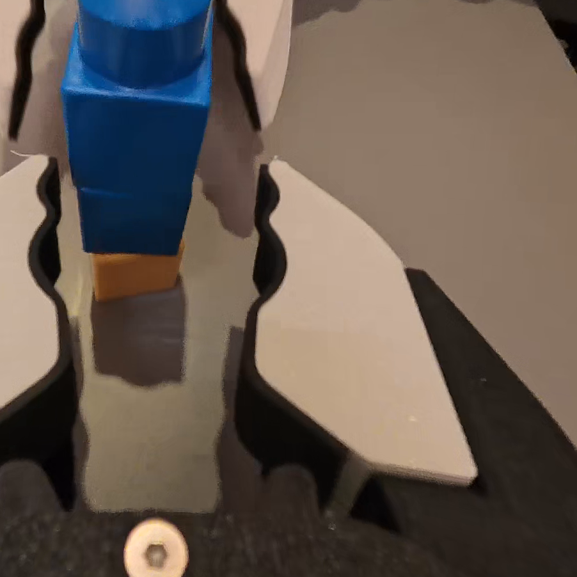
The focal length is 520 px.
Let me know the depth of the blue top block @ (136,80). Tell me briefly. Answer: Around 0.094 m.
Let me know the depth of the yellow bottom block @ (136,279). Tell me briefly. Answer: Around 0.183 m.
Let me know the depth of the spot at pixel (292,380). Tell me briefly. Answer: Around 0.076 m.
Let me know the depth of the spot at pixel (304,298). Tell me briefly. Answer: Around 0.089 m.
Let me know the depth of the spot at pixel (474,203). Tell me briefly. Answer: Around 0.265 m.
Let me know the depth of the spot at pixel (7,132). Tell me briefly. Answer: Around 0.151 m.
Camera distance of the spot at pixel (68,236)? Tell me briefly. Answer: Roughly 0.197 m.
